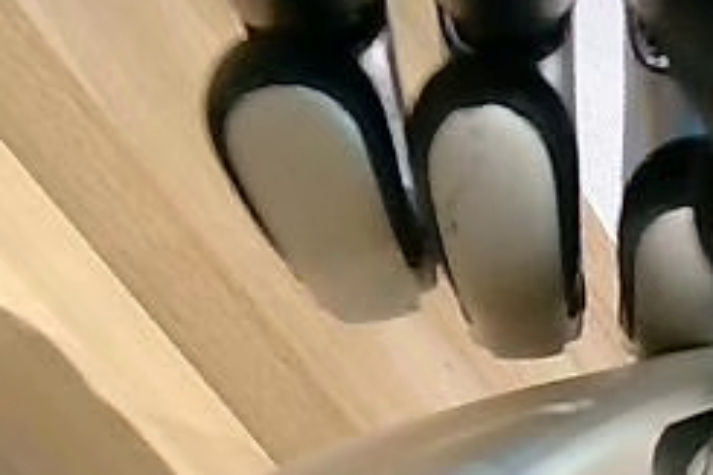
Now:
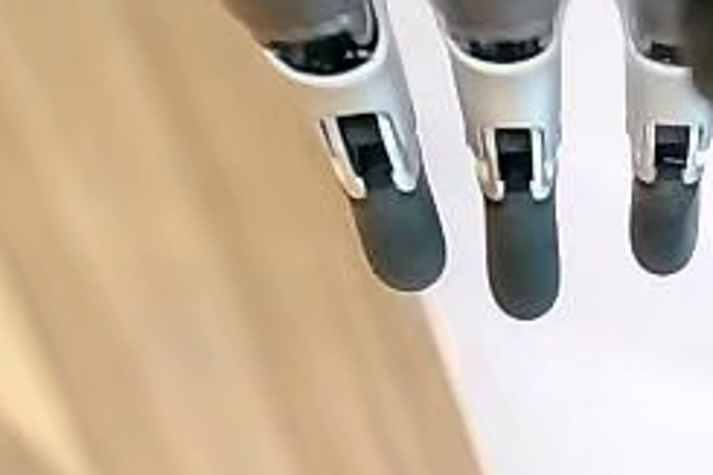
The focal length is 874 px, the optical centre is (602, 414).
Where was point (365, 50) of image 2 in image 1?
on the gripper
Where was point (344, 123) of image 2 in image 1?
on the gripper
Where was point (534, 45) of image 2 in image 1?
on the gripper
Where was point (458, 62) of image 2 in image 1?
on the gripper
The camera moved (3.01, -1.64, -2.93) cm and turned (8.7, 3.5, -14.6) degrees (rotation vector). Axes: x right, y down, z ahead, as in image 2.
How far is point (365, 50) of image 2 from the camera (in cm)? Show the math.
Same point in image 1: it moves with the camera, so can't triangulate
Estimated depth: about 10.4 cm
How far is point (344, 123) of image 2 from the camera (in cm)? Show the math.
Same point in image 1: it moves with the camera, so can't triangulate
Estimated depth: about 11.2 cm
